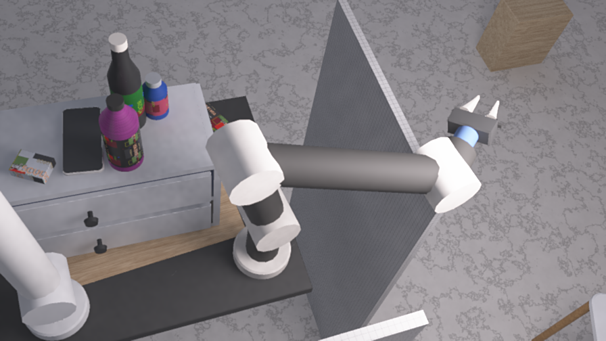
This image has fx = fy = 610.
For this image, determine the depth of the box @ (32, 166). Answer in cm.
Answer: That's 114 cm.
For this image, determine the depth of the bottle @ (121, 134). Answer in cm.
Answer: That's 108 cm.
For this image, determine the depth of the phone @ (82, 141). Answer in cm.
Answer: That's 119 cm.
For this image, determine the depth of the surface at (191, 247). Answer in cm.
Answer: That's 140 cm.
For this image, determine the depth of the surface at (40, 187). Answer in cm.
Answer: That's 114 cm.
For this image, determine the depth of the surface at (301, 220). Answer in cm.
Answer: That's 219 cm.
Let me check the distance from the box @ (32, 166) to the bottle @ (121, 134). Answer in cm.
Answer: About 20 cm, straight-line.
